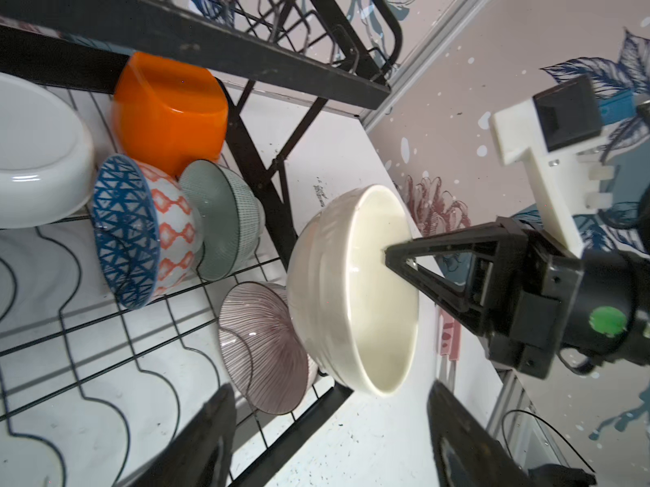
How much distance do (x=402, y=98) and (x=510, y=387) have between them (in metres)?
0.715

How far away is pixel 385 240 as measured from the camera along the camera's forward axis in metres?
0.210

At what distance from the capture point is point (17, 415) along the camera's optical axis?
0.196 meters

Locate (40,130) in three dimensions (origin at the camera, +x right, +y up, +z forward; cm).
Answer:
(-21.7, 8.0, 21.1)

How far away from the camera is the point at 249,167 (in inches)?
14.44

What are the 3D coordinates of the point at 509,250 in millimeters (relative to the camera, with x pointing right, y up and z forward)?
(109, -4, 160)

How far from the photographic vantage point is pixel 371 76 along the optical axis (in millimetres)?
210

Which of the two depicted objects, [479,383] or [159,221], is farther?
[479,383]

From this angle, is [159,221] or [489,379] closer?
[159,221]

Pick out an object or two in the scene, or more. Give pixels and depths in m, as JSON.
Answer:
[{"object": "black dish rack", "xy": [63, 309], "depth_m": 0.232}]

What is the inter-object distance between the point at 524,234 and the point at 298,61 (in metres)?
0.158

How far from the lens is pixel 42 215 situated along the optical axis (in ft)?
0.723

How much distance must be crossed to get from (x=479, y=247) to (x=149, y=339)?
11.24 inches

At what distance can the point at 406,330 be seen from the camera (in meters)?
0.213

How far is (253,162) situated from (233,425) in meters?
0.313

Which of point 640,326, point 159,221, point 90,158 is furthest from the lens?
point 90,158

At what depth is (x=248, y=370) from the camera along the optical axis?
0.282 m

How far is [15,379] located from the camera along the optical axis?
0.202m
